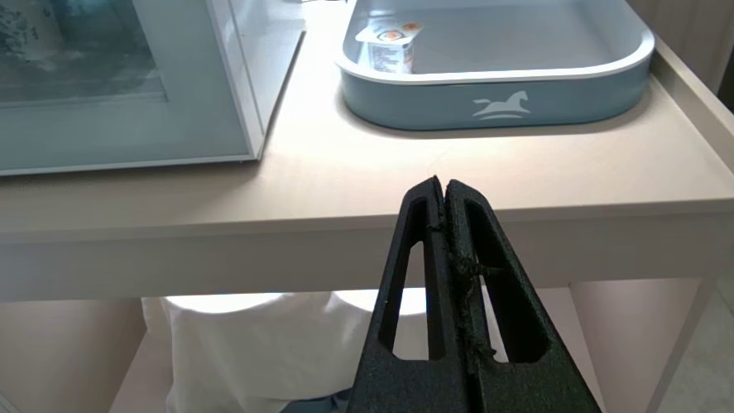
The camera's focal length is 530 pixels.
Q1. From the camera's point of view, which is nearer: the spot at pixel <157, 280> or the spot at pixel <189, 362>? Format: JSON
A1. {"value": "spot at pixel <157, 280>"}

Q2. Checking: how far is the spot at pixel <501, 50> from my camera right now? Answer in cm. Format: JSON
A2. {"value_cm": 70}

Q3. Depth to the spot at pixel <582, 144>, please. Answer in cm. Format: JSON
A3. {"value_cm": 51}

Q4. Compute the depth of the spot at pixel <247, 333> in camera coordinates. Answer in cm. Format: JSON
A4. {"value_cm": 75}

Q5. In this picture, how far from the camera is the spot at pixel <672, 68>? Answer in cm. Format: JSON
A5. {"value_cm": 55}

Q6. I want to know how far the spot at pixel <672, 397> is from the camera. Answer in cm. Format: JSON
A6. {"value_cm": 121}

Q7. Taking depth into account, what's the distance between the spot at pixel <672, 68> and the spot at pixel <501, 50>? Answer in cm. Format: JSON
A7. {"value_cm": 22}

